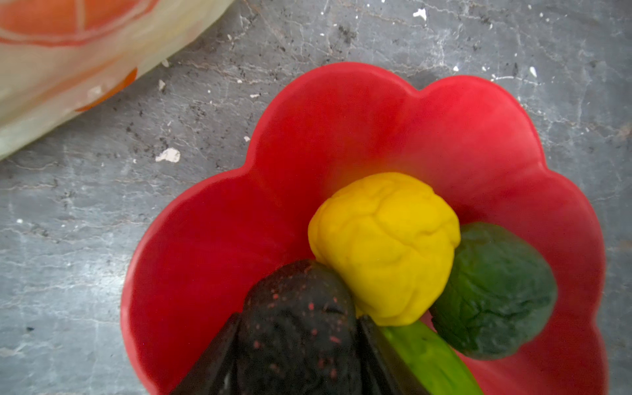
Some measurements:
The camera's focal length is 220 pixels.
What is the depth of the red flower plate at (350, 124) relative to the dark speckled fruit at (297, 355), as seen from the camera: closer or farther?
farther
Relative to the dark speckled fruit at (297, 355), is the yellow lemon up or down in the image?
up
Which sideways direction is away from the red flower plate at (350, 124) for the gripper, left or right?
left
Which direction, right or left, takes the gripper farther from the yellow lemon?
left
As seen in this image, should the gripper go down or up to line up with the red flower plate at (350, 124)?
up
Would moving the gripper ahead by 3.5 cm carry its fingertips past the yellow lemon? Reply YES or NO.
YES
